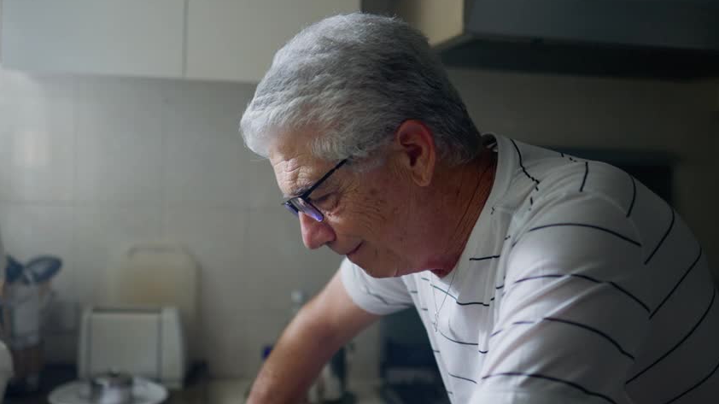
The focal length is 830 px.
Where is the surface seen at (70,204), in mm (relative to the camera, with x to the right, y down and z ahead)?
(-751, 7, 2108)

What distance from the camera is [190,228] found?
2.18 m

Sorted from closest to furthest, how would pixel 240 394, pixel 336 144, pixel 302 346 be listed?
1. pixel 336 144
2. pixel 302 346
3. pixel 240 394

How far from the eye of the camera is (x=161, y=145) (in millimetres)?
2144

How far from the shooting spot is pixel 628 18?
1.69 metres

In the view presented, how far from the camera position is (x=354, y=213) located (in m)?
1.05

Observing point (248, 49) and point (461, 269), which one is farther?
point (248, 49)

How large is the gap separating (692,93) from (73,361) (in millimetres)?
1874

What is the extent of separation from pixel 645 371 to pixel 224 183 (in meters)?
1.43

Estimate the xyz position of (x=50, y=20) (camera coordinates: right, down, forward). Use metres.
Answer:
(-0.67, -0.40, 1.77)

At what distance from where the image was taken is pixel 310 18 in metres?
1.88

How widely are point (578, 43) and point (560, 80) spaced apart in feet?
2.16

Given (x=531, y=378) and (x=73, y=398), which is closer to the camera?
(x=531, y=378)

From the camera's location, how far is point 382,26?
1.01 metres

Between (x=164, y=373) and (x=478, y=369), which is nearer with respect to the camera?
(x=478, y=369)

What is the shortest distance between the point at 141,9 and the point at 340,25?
94 centimetres

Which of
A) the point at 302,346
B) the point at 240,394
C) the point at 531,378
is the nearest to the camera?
the point at 531,378

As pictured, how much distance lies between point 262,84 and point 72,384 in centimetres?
117

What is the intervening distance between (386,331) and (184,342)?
1.85 ft

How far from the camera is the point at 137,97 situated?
212cm

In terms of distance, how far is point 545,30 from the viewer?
1.64 metres

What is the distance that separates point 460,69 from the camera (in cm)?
227

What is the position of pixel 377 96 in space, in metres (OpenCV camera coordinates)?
(0.02, -0.12, 0.97)
